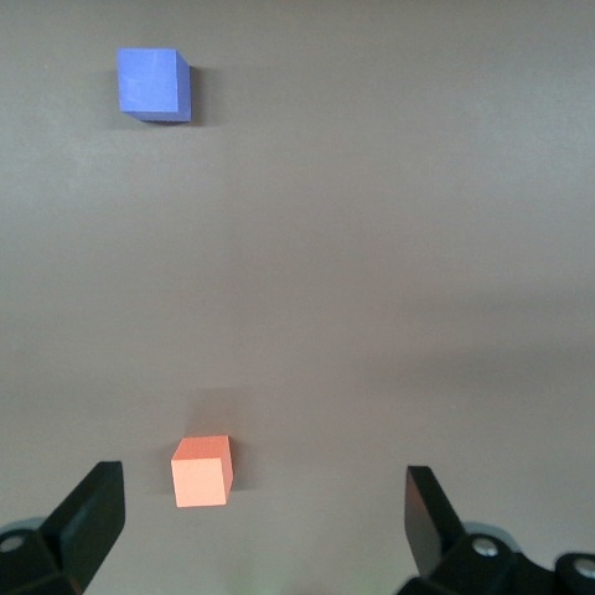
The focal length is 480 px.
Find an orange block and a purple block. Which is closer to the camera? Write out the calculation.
Orange block: pixel (201, 471), depth ≈ 57.4 cm
Purple block: pixel (154, 83), depth ≈ 48.1 cm
Depths: 48.1 < 57.4
Closer: purple block
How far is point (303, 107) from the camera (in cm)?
54.5
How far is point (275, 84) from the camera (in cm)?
53.9
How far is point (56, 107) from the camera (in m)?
0.54
